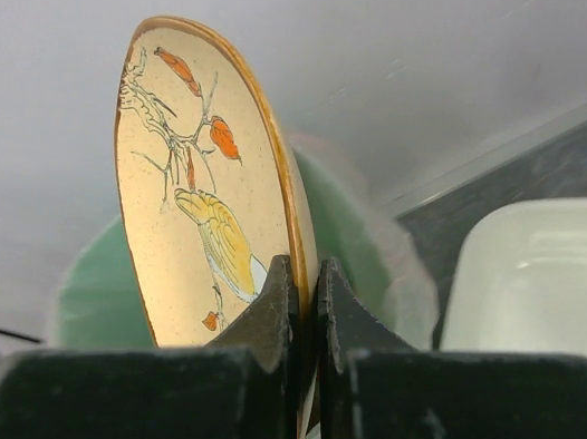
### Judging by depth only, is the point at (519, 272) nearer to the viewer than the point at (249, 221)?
Nope

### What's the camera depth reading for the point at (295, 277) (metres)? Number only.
0.120

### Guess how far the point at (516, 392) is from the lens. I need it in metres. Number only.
0.031

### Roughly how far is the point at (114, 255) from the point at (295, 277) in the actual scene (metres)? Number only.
0.257

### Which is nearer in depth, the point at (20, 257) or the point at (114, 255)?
point at (114, 255)

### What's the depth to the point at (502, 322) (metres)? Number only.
0.414

